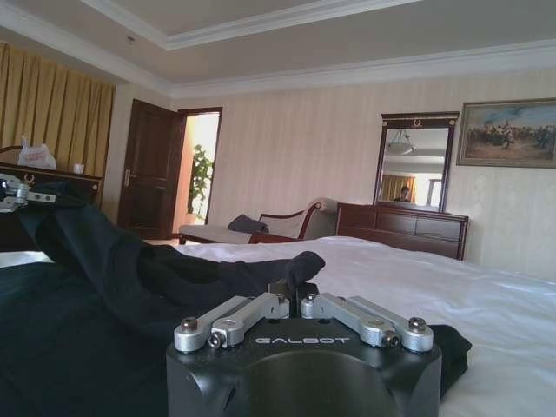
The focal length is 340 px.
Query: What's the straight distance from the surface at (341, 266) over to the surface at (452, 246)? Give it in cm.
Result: 242 centimetres or so.
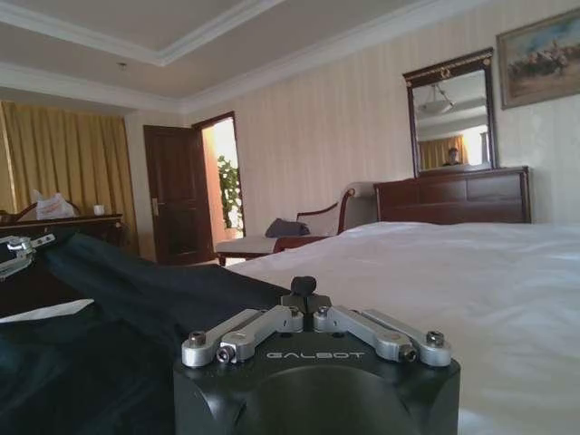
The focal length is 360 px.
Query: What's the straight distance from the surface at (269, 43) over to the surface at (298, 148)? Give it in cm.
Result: 117 centimetres or so.
